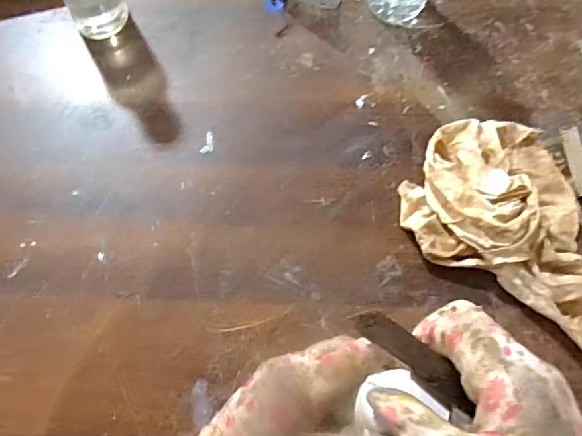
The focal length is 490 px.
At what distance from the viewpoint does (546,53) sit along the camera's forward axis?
587 millimetres

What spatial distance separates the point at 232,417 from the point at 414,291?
259 mm

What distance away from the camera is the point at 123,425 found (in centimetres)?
42.3

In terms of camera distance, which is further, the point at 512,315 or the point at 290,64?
the point at 290,64

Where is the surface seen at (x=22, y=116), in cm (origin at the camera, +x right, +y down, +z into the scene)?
(-29.7, -11.2, 49.2)

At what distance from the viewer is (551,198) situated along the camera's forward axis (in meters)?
0.527

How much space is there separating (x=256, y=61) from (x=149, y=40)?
0.125m

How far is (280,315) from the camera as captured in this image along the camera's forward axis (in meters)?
0.468

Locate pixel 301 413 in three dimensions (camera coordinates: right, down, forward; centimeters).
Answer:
(0.3, 10.5, 27.2)

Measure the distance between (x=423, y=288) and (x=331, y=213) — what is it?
11.0cm

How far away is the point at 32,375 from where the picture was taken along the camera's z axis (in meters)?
0.419

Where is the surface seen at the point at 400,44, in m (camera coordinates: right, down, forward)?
(0.117, -0.196, 0.570)

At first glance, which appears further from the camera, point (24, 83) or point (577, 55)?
point (577, 55)

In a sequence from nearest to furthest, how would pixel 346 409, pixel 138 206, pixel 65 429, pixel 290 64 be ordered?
pixel 346 409 < pixel 65 429 < pixel 138 206 < pixel 290 64

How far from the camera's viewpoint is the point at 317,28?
56.3cm

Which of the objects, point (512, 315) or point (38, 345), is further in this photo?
point (512, 315)

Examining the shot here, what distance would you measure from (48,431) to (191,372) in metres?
0.137

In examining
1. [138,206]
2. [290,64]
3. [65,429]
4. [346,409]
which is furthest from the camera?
[290,64]

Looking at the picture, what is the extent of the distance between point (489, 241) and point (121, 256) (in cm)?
33.8

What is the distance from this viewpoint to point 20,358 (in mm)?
421

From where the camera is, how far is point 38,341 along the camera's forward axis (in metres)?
0.428

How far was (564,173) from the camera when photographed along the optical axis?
0.546 metres

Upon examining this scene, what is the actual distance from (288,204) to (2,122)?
0.324 m
